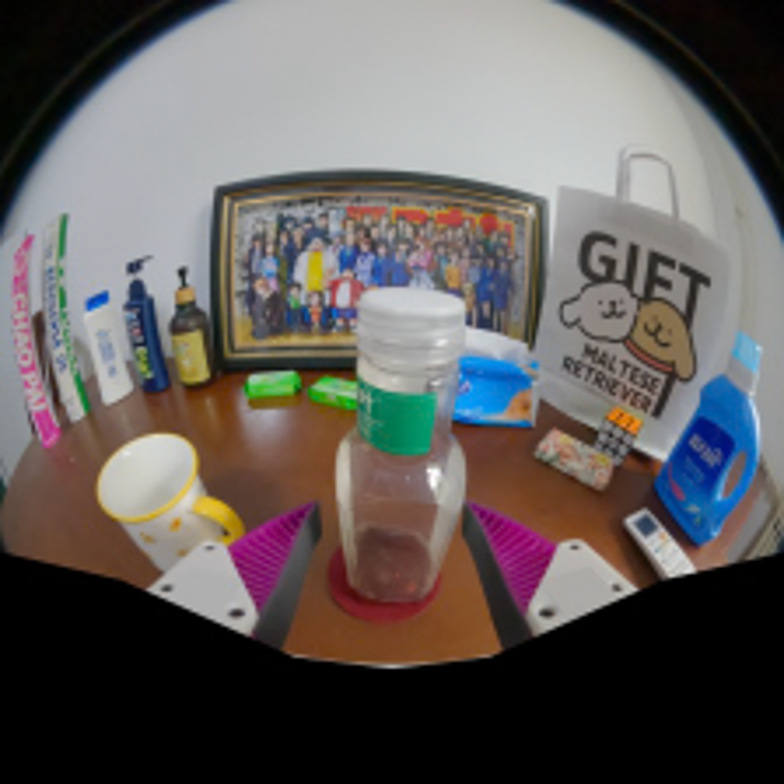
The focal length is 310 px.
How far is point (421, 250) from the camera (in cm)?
47.1
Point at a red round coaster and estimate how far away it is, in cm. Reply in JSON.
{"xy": [341, 593], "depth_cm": 18.8}
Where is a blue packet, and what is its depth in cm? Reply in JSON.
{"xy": [502, 393], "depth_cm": 38.8}
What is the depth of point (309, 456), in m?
0.328
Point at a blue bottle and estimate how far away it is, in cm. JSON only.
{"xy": [141, 309], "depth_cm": 34.9}
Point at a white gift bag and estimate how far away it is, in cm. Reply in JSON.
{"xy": [638, 306], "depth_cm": 29.5}
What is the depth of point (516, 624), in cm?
6.1
